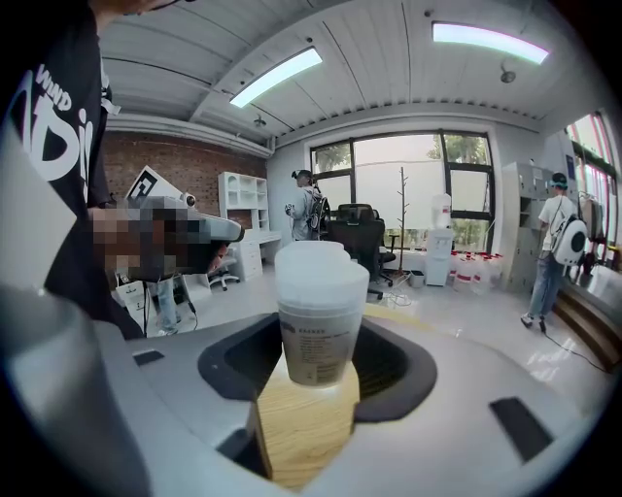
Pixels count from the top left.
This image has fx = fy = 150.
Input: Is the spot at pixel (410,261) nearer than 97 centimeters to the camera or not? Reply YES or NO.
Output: NO
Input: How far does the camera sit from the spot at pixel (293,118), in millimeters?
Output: Looks like 2290 millimeters.
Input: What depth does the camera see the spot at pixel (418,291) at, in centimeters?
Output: Close to 173.4 centimeters.
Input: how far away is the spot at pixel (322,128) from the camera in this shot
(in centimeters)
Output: Looks like 241.4 centimeters.
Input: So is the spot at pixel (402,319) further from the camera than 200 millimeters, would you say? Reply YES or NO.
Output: YES
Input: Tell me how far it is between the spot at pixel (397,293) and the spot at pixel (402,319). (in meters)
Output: Roughly 1.695 meters.
